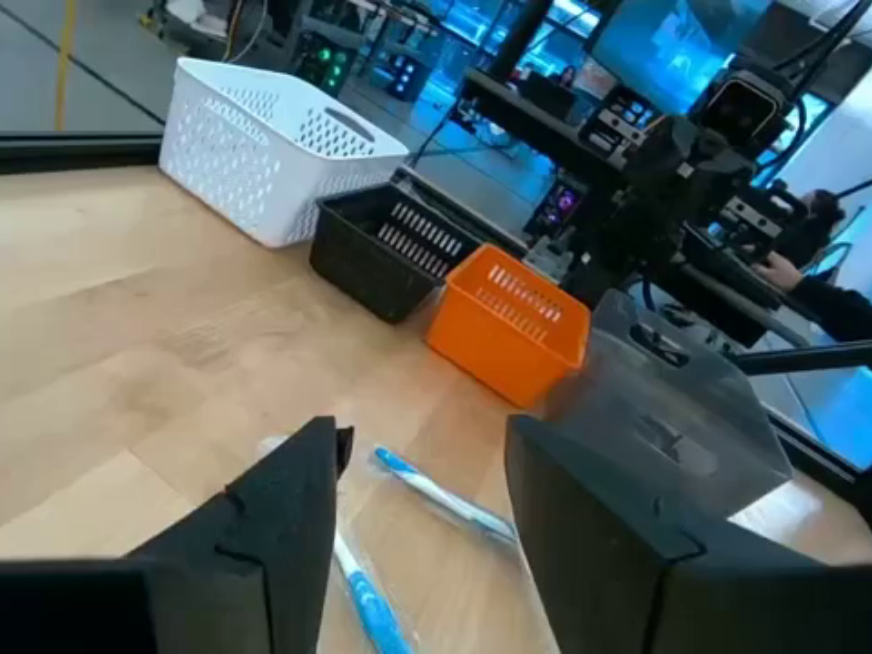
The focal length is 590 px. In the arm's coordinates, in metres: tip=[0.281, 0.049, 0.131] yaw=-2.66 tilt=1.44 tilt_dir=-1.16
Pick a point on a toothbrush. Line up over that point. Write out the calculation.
Toothbrush: at (409, 475)
Spot straight below the gripper: below the picture
Offset right in the picture ≈ 0.078 m
Offset up in the picture ≈ 0.150 m
Picture right, in the arm's axes = (cos(yaw), sin(yaw)) = (cos(-2.66), sin(-2.66)) = (-0.886, -0.463)
Picture up, in the arm's axes = (-sin(yaw), cos(yaw)) = (0.463, -0.886)
Move = offset right × picture right + offset up × picture up = 0.078 × (-0.886, -0.463) + 0.150 × (0.463, -0.886) = (0.000, -0.169) m
New position = tip + move = (0.281, 0.049) + (0.000, -0.169) = (0.281, -0.120) m
Length of the move = √(0.000² + (-0.169)²) = 0.169 m
Lined up before moving (within 0.02 m)? 0.169 ≥ 0.02, so no
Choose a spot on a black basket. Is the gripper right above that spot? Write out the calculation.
Black basket: at (366, 247)
Spot straight below the gripper: below the picture
Offset right in the picture ≈ 0.028 m
Offset up in the picture ≈ 0.314 m
Picture right, in the arm's axes = (cos(yaw), sin(yaw)) = (cos(-2.66), sin(-2.66)) = (-0.886, -0.463)
Picture up, in the arm's axes = (-sin(yaw), cos(yaw)) = (0.463, -0.886)
Move = offset right × picture right + offset up × picture up = 0.028 × (-0.886, -0.463) + 0.314 × (0.463, -0.886) = (0.121, -0.291) m
New position = tip + move = (0.281, 0.049) + (0.121, -0.291) = (0.402, -0.242) m
Length of the move = √(0.121² + (-0.291)²) = 0.315 m
Lined up (within 0.02 m)? 0.315 ≥ 0.02, so no
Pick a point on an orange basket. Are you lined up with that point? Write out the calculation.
Orange basket: at (515, 347)
Spot straight below the gripper: below the picture
Offset right in the picture ≈ 0.148 m
Offset up in the picture ≈ 0.272 m
Picture right, in the arm's axes = (cos(yaw), sin(yaw)) = (cos(-2.66), sin(-2.66)) = (-0.886, -0.463)
Picture up, in the arm's axes = (-sin(yaw), cos(yaw)) = (0.463, -0.886)
Move = offset right × picture right + offset up × picture up = 0.148 × (-0.886, -0.463) + 0.272 × (0.463, -0.886) = (-0.005, -0.310) m
New position = tip + move = (0.281, 0.049) + (-0.005, -0.310) = (0.276, -0.261) m
Length of the move = √((-0.005)² + (-0.310)²) = 0.310 m
Lined up (within 0.02 m)? 0.310 ≥ 0.02, so no
